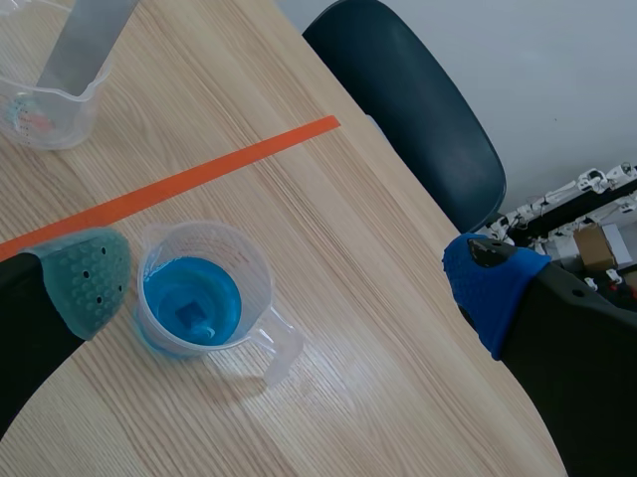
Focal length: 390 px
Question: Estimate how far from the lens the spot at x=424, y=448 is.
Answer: I'd estimate 39.8 centimetres.

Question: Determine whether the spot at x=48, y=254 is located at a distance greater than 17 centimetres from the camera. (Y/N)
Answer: N

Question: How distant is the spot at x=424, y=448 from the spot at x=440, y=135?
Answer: About 44.1 centimetres apart.

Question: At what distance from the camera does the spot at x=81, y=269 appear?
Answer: 8.8 centimetres or so.

